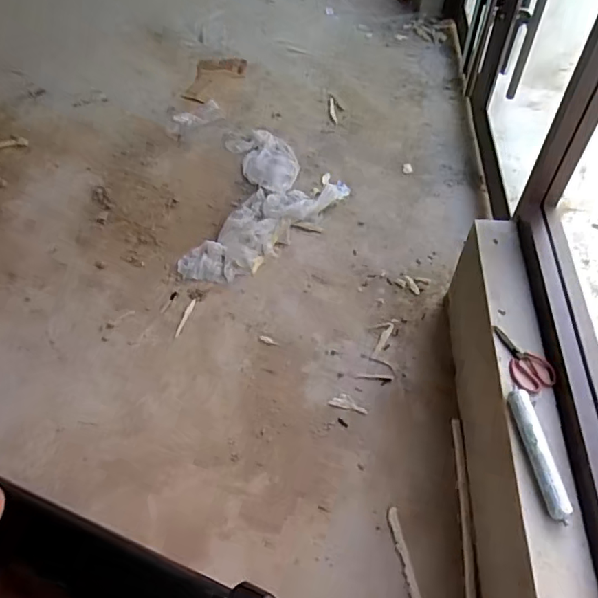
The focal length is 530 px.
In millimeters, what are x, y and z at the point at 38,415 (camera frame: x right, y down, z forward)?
(-783, 350, 1589)

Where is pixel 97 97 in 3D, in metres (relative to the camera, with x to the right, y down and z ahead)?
(-0.865, -0.865, 2.276)

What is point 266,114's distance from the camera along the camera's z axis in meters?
2.276

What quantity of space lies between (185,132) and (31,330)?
1.025 meters

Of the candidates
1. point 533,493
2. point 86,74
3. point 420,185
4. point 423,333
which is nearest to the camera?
point 533,493

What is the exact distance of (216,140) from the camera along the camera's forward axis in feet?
7.181

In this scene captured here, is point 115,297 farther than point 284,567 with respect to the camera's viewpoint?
Yes

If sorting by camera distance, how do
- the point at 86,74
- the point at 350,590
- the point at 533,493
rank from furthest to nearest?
the point at 86,74, the point at 350,590, the point at 533,493

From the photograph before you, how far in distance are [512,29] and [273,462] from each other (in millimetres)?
1682

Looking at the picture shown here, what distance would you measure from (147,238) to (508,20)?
4.864 ft

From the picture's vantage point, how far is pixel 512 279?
138.0 cm

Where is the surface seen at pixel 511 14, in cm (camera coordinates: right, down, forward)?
(73.8, -98.6, 183.6)

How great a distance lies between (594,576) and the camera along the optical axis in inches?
38.89

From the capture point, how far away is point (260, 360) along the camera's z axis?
1.681m

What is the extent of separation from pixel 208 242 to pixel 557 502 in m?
1.317

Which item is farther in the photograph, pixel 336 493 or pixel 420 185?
pixel 420 185

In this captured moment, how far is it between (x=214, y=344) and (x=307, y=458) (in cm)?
47.3

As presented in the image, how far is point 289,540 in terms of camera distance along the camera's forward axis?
4.571 ft

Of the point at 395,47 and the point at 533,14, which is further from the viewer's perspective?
the point at 395,47

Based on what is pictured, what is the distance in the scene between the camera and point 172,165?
6.941 ft

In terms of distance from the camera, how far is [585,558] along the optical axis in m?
1.004

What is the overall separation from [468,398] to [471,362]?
0.102 m

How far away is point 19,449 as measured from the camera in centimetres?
154.2
